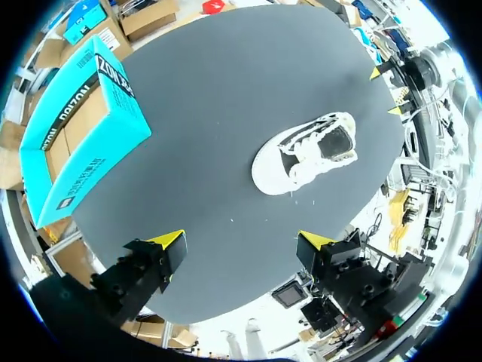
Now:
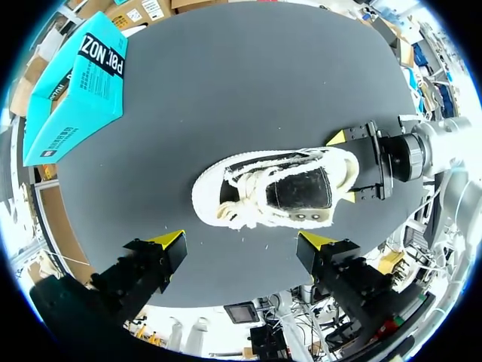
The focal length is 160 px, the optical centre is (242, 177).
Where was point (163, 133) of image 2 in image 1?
[205, 137]
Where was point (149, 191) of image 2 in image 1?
[207, 192]
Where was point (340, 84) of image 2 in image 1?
[319, 66]
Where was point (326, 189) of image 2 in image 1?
[347, 137]
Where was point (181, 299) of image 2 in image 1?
[257, 287]
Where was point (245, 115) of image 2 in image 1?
[268, 106]
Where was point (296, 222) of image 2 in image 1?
[338, 162]
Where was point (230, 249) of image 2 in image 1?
[289, 215]
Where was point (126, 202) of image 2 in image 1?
[183, 214]
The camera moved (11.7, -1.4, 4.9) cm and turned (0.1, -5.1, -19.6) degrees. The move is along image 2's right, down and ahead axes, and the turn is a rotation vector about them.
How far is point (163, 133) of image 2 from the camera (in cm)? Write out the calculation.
Match in image 1: (205, 137)
Lens distortion: too large to triangulate
Estimated depth ≈ 23.4 cm
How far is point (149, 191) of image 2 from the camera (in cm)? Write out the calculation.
Match in image 1: (207, 192)
Lens distortion: too large to triangulate
Estimated depth ≈ 24.4 cm
